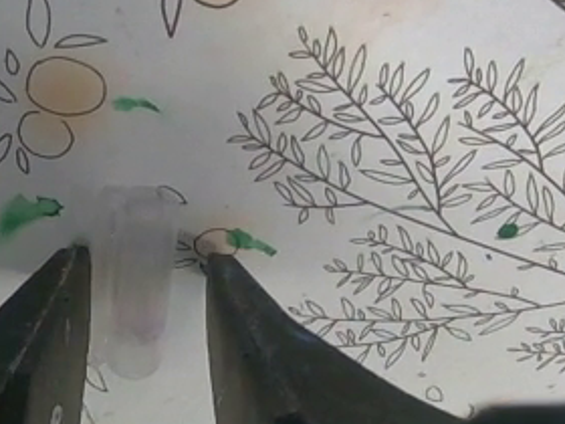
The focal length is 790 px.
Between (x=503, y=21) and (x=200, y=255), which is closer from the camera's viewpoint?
(x=503, y=21)

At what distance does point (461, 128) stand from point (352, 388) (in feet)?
0.223

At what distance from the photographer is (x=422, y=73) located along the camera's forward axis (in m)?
0.133

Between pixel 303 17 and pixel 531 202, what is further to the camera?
pixel 531 202

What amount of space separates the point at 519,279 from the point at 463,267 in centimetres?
1.3

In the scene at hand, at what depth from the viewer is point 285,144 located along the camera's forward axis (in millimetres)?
138

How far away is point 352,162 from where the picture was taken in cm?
14.2

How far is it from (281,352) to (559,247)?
8.6 centimetres

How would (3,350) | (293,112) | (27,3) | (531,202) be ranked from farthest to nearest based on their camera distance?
(531,202), (293,112), (27,3), (3,350)

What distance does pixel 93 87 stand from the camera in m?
0.124

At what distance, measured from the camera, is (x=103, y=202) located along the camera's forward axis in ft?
0.455

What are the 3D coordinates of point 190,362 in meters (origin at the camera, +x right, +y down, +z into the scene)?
(-0.020, 0.032, 0.169)

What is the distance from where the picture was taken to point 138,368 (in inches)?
6.59

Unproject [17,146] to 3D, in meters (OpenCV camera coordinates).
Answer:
(-0.045, -0.011, 0.128)

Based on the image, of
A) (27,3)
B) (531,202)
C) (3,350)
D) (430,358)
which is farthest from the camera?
(430,358)

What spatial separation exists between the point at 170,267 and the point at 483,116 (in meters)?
0.062

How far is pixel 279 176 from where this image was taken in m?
0.142

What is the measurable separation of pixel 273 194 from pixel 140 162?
2.5cm

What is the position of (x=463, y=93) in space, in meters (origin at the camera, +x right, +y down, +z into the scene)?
(0.030, -0.020, 0.137)

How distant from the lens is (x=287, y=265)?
15.5 centimetres

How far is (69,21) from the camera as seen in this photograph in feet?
0.381

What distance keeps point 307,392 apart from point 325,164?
0.063m
